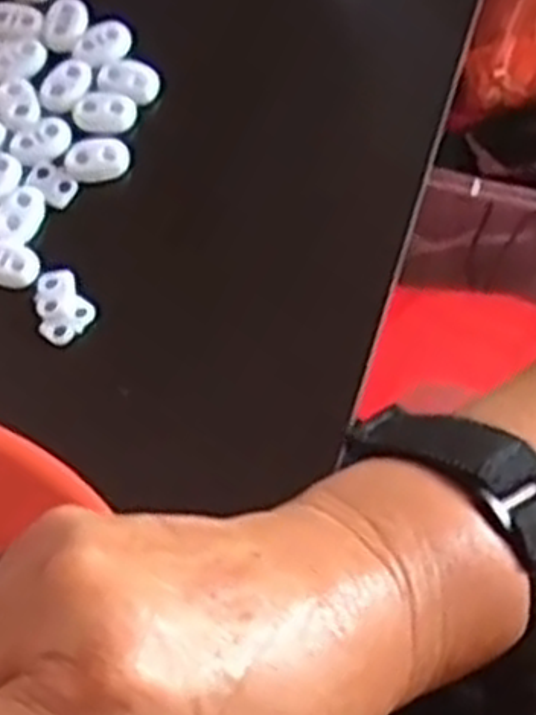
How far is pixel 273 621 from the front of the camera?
0.22 metres

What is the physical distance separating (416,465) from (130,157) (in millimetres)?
182

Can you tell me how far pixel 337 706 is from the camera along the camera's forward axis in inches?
8.81

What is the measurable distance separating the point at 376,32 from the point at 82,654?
0.32 m

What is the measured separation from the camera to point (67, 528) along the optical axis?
22.0cm

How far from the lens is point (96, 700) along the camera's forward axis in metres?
0.19

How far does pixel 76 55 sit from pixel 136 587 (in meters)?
0.27

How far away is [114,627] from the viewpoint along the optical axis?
198 mm

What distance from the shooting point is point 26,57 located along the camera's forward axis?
0.43 metres

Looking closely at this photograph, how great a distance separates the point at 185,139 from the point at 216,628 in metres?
0.25

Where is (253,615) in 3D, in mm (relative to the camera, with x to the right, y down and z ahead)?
(-3, 52, 219)

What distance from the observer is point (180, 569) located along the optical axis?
0.22 metres

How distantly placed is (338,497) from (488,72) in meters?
0.55

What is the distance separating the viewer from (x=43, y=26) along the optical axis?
17.00 inches

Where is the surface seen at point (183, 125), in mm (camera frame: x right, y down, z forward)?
(-32, -84, 424)

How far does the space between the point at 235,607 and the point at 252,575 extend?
12 millimetres

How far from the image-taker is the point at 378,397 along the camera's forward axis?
69.2 cm

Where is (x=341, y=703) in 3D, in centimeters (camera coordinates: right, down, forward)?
(1.6, 7.3, 22.5)
